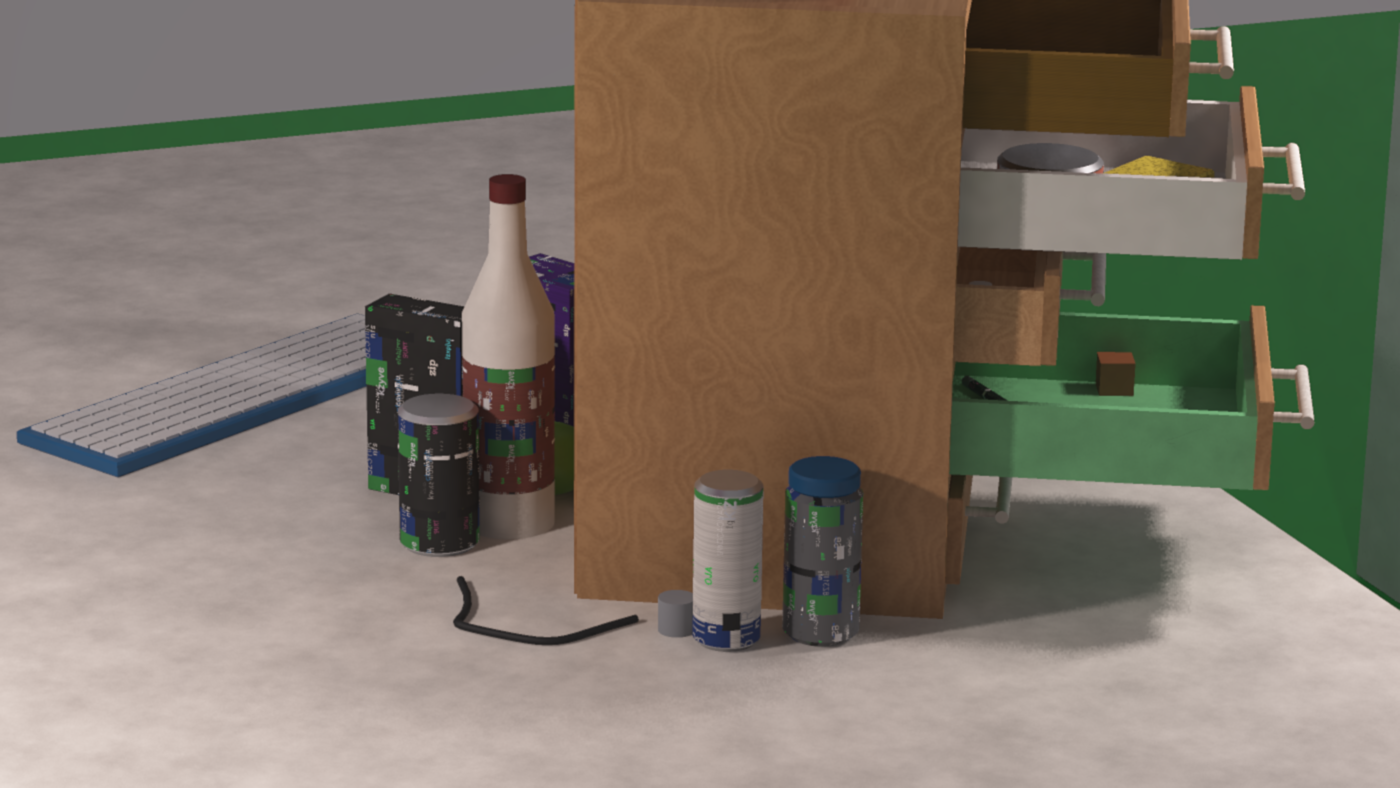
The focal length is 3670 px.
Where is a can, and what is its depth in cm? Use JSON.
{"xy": [438, 474], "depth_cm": 298.9}
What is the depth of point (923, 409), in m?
2.852
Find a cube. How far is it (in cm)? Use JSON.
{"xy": [1115, 374], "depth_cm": 306.0}
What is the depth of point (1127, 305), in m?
6.504
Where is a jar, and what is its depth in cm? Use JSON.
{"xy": [822, 551], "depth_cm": 282.2}
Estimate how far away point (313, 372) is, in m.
3.393
